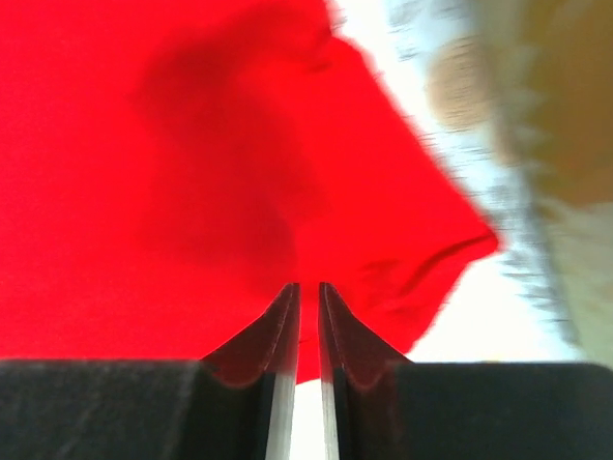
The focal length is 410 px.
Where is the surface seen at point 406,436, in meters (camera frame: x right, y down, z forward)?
(0.010, 0.020, 0.038)

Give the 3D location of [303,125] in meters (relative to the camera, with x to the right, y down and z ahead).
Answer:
(-0.001, -0.041, 0.161)

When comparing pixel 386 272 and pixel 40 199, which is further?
pixel 386 272

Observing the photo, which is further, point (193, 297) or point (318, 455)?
point (318, 455)

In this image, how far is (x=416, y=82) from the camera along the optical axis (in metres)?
0.171

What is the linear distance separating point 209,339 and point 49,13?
0.140m

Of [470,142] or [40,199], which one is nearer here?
[40,199]

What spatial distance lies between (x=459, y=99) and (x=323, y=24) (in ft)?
0.229

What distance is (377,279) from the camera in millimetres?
196

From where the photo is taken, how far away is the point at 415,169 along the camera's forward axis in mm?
182

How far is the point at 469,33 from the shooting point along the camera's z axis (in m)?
0.168

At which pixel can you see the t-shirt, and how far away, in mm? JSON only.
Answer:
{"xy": [187, 142], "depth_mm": 155}

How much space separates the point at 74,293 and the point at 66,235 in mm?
26

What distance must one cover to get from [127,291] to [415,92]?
150 millimetres

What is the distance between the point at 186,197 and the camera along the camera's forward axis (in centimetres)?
16.3

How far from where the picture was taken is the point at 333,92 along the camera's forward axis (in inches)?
6.29

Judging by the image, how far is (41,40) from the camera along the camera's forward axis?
5.22 inches

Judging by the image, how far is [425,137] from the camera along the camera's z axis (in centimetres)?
18.3
